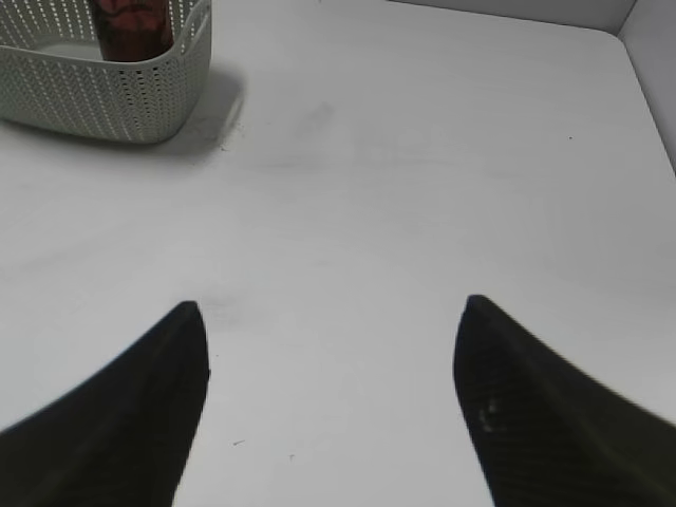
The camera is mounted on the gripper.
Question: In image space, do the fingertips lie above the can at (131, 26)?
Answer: no

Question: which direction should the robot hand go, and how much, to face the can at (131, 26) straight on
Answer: 14.0 centimetres to the left / 5.4 centimetres up

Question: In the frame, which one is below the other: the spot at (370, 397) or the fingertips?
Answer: the spot at (370, 397)

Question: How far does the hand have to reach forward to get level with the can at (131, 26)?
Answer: 30.8 centimetres

